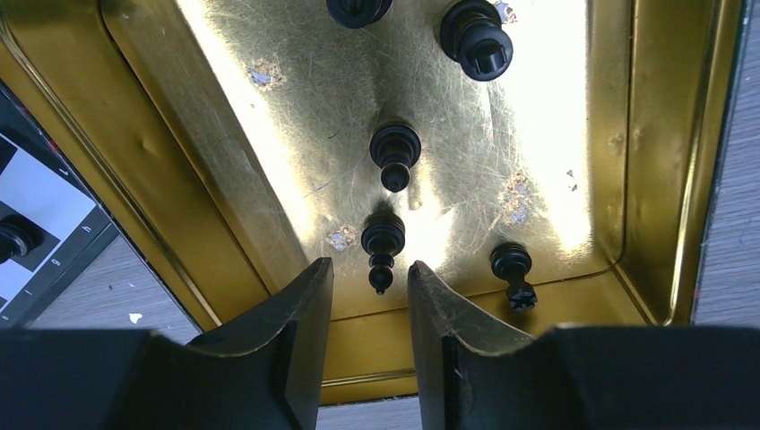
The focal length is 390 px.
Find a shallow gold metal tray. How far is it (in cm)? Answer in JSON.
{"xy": [210, 103], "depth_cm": 14.7}
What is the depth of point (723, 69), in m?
0.085
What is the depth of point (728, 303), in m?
0.189
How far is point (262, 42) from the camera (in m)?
0.134
